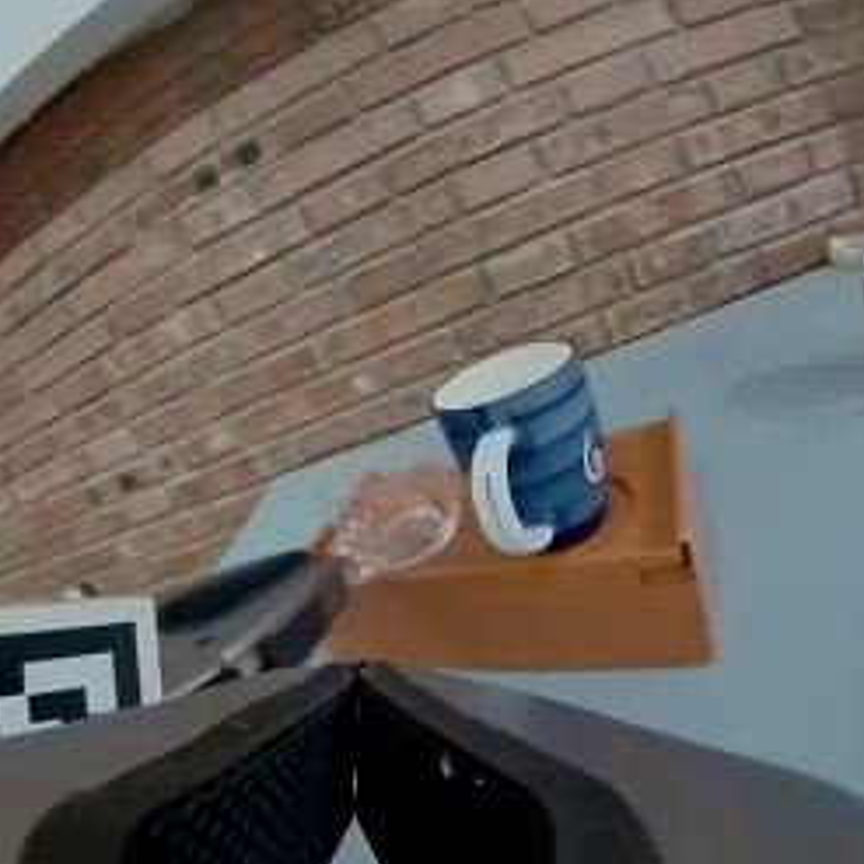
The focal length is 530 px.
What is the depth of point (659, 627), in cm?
22.5
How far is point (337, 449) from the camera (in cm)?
78.6
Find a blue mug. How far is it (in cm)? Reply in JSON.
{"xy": [522, 425], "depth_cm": 22.4}
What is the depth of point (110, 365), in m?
0.806
